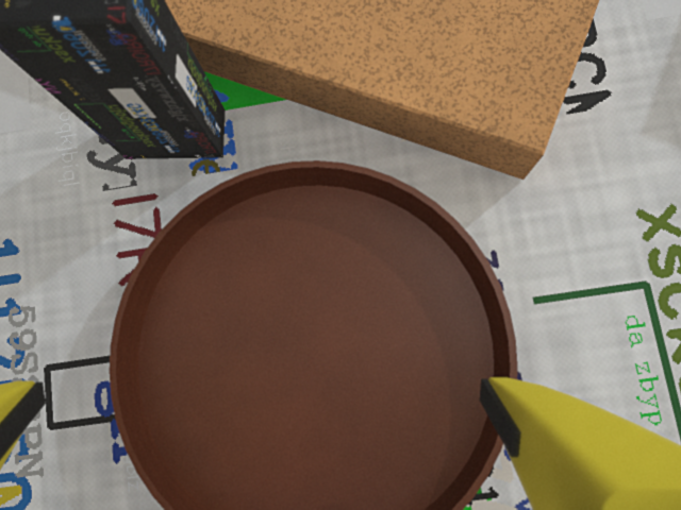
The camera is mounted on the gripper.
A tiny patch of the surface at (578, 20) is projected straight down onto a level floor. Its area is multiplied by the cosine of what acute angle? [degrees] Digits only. 0
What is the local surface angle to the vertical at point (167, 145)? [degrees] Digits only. 0
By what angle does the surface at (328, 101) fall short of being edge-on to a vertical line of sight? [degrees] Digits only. 0
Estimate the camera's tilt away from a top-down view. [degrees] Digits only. 11
